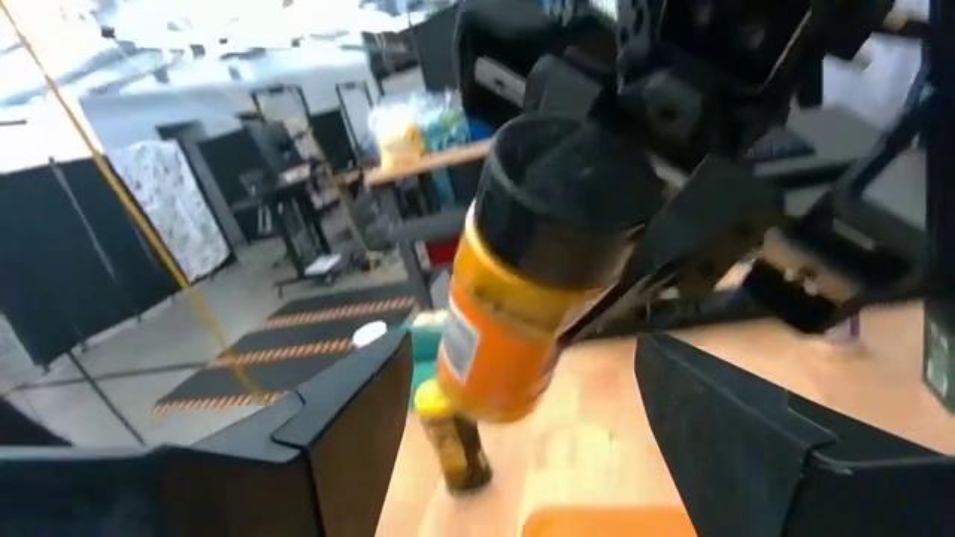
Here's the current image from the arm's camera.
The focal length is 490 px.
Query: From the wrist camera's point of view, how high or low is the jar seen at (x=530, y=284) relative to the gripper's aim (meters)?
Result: 0.012 m up
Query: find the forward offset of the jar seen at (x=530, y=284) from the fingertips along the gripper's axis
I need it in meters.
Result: 0.014 m
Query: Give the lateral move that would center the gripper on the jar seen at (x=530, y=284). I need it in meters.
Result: 0.002 m to the right
